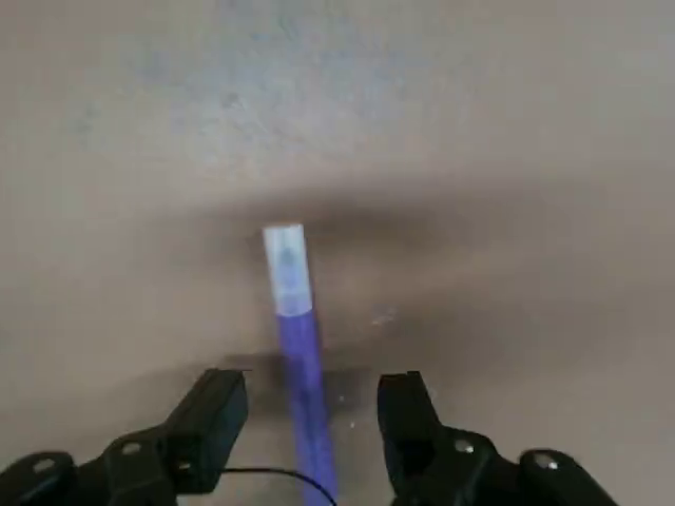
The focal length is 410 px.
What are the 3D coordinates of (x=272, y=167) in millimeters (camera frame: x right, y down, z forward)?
(-27, -36, 162)

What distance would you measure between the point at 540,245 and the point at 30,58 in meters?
0.214

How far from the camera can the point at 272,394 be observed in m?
0.182

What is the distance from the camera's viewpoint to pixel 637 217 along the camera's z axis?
0.562 feet

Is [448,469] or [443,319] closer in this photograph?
[448,469]

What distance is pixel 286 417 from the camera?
0.605 feet

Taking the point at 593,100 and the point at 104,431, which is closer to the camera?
the point at 593,100

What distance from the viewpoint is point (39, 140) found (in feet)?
0.517

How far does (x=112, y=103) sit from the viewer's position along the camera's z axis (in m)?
0.156

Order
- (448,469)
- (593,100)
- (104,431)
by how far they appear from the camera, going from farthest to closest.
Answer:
1. (104,431)
2. (593,100)
3. (448,469)

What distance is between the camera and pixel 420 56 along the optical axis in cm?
15.6

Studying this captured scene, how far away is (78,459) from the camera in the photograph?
18.5 centimetres

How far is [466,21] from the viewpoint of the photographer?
154mm

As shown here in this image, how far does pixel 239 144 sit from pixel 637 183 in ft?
0.539

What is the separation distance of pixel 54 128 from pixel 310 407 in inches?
6.00

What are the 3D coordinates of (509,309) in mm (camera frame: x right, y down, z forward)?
(74, 23, 178)

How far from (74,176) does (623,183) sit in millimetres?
224

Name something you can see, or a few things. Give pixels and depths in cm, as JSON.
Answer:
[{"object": "purple marker", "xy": [303, 381], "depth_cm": 17.3}]
